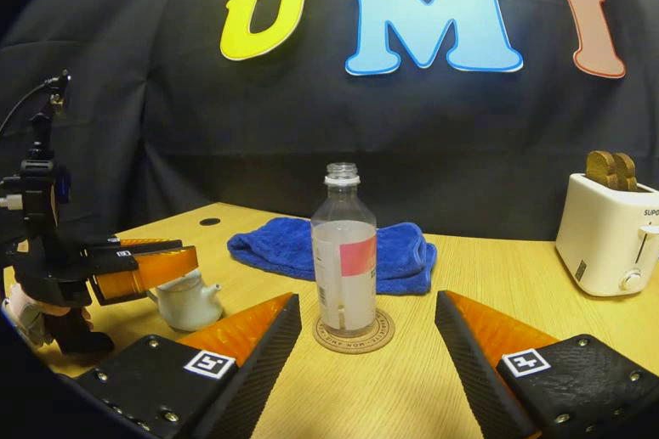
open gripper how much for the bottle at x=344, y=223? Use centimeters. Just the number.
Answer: 5.3
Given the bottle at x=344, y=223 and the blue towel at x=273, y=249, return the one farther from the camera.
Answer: blue towel
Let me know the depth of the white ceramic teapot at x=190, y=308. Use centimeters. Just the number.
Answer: 20.7
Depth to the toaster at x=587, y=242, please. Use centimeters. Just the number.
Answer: 27.0
